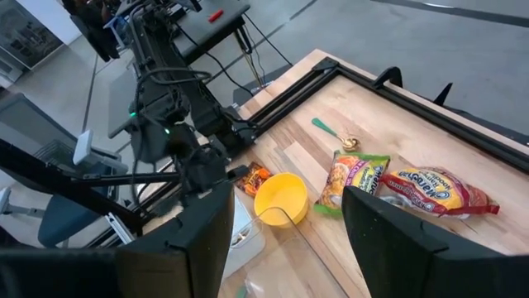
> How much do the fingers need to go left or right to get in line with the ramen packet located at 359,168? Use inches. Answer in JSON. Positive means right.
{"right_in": 6.8}
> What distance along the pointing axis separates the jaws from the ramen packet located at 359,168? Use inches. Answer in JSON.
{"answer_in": 15.0}
